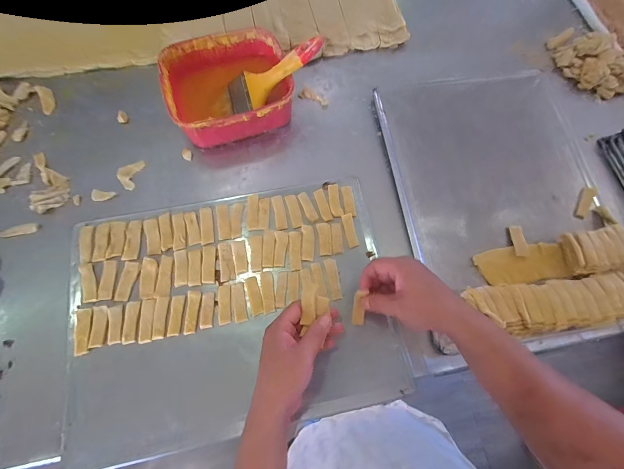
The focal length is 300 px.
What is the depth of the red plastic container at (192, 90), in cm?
50.1
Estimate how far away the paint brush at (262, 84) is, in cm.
46.5
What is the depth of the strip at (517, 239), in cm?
45.4
